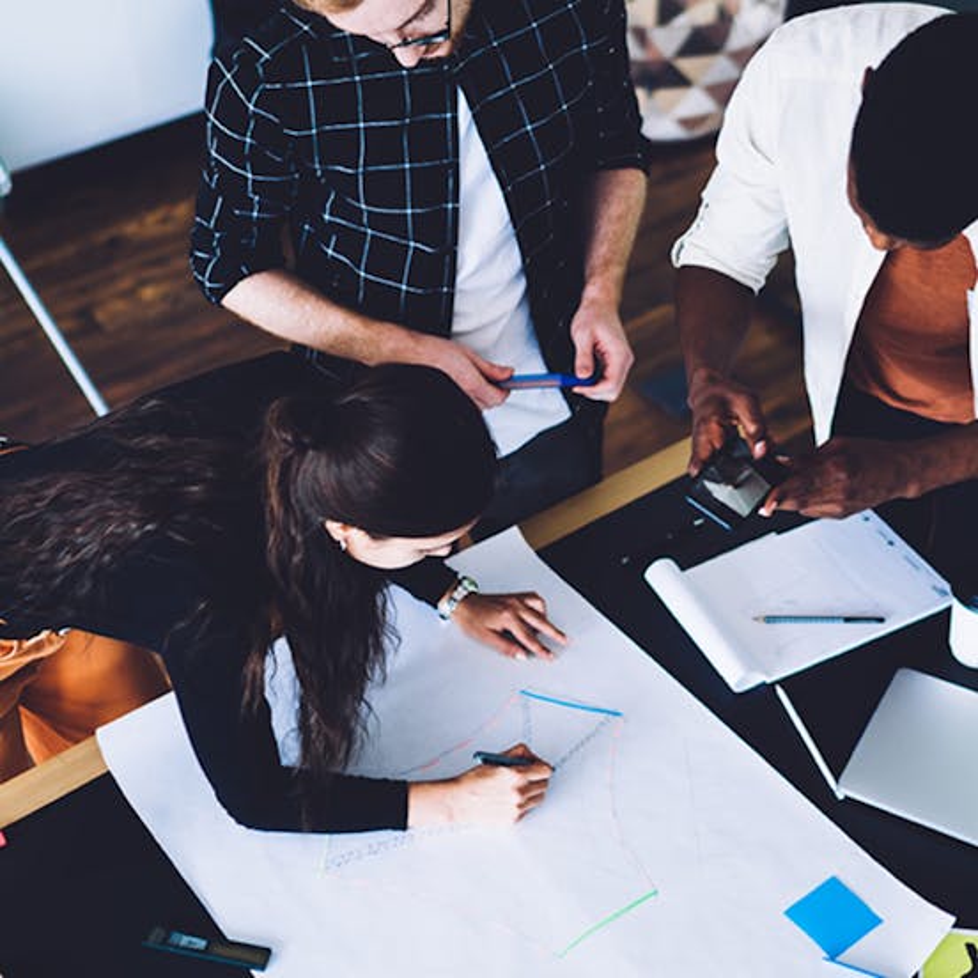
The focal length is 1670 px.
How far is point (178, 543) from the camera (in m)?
1.837
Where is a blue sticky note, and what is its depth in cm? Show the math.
Location: (833, 916)
Endpoints: (791, 906), (877, 925)
Apparent size = sqrt((877 - 791)^2 + (925 - 906)^2) = 88 px
True size: about 9.2 cm
Depth = focal length * true size / apparent size = 1670 * 9.2 / 88 = 174.6 cm
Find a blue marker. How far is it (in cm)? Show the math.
Location: (546, 381)
Endpoints: (498, 383), (599, 378)
Apparent size = sqrt((599 - 498)^2 + (383 - 378)^2) = 101 px
True size: about 13.2 cm
Depth = focal length * true size / apparent size = 1670 * 13.2 / 101 = 218.3 cm
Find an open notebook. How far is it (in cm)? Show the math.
Location: (798, 589)
Endpoints: (677, 617), (932, 571)
Apparent size = sqrt((932 - 677)^2 + (617 - 571)^2) = 259 px
True size: about 31.4 cm
Depth = focal length * true size / apparent size = 1670 * 31.4 / 259 = 202.5 cm
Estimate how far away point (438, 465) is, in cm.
174.2
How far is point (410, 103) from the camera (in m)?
2.053
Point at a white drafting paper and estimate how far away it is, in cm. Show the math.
Location: (560, 872)
Endpoints: (114, 773), (950, 922)
Apparent size = sqrt((950 - 114)^2 + (922 - 773)^2) = 849 px
True size: about 91.6 cm
Depth = focal length * true size / apparent size = 1670 * 91.6 / 849 = 180.2 cm
